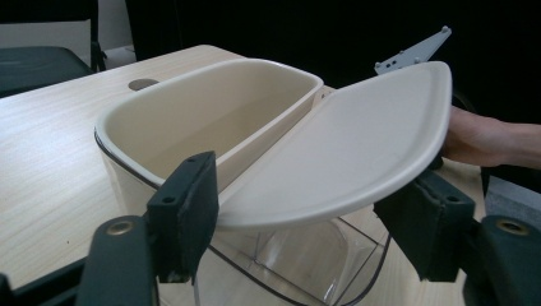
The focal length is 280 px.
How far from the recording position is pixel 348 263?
0.25 metres

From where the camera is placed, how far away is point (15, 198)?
0.25m

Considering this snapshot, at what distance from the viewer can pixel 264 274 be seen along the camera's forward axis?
0.23 m

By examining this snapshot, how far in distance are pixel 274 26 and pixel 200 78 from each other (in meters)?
0.89

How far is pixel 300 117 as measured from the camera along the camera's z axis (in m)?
0.19

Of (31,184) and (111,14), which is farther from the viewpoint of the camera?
(111,14)

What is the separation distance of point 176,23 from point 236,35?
1.219 feet

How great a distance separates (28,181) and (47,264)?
104 mm

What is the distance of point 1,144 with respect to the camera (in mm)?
300

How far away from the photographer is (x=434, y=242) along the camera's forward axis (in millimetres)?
70

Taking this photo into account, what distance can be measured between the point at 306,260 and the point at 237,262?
6.1cm

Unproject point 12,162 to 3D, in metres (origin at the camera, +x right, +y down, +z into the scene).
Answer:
(-0.266, 0.010, 0.283)

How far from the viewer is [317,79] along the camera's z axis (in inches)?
8.49

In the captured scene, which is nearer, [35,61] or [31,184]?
[31,184]

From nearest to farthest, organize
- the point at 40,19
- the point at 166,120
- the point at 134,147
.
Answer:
the point at 134,147 < the point at 166,120 < the point at 40,19

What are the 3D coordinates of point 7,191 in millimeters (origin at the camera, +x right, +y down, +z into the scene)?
(-243, 36, 254)

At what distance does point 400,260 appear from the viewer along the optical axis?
25.9 cm

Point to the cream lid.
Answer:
[345, 153]
